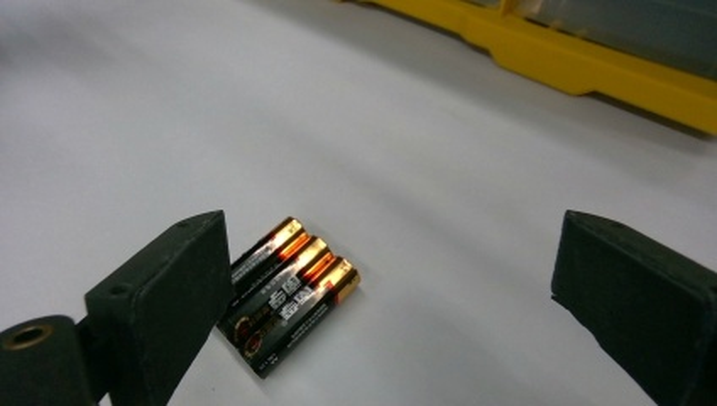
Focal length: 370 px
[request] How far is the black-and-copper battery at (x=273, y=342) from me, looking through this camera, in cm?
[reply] 12.6 cm
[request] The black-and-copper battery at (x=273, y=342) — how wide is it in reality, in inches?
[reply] 0.5 in
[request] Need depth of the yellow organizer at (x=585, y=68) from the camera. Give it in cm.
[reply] 19.2 cm
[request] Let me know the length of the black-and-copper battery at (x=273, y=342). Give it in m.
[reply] 0.049 m
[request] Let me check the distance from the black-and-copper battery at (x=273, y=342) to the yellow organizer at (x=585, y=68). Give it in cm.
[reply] 20.2 cm
